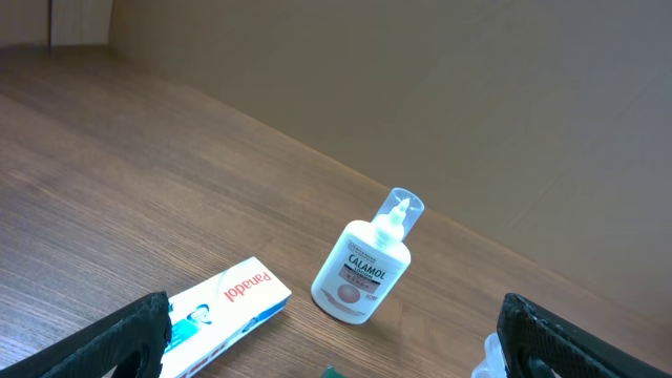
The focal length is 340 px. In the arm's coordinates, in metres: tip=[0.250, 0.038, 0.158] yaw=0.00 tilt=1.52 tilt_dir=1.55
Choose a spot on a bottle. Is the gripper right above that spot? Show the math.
Bottle: pixel (368, 261)
Going straight down, the gripper lands: below the picture
Offset right in the picture ≈ 0.072 m
Offset up in the picture ≈ 0.153 m
Picture right, in the arm's axes = (cos(yaw), sin(yaw)) = (cos(0.00), sin(0.00)) = (1.000, 0.000)
Picture up, in the arm's axes = (-sin(yaw), cos(yaw)) = (0.000, 1.000)
Move = offset right · picture right + offset up · picture up = 0.072 · (1.000, 0.000) + 0.153 · (0.000, 1.000) = (0.072, 0.153) m
Goal = tip + move = (0.250, 0.038) + (0.072, 0.153) = (0.322, 0.191) m
Distance to move = √(0.072² + 0.153²) = 0.169 m
Lined up (within 0.02 m)? 0.169 ≥ 0.02, so no
